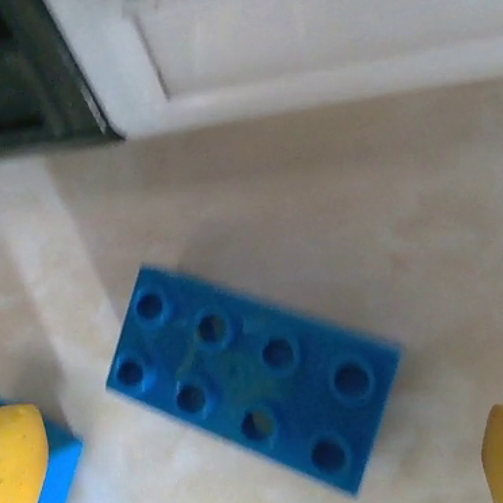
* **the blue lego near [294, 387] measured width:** 3.1 cm
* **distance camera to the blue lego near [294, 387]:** 11.3 cm
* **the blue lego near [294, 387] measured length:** 6.2 cm
